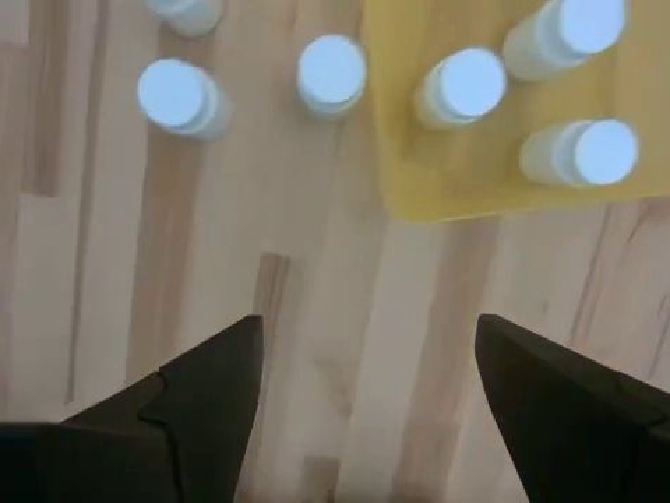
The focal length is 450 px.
distance camera to the surface at column 217, row 169: 13 inches
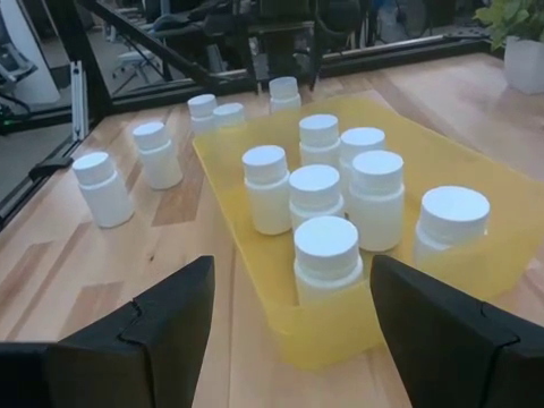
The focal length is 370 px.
distance camera to the surface at column 25, row 323: 11 inches
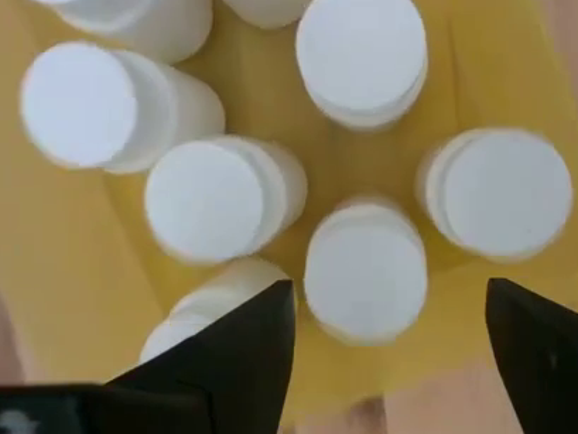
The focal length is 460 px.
distance camera to the surface at column 368, row 253: 5 inches
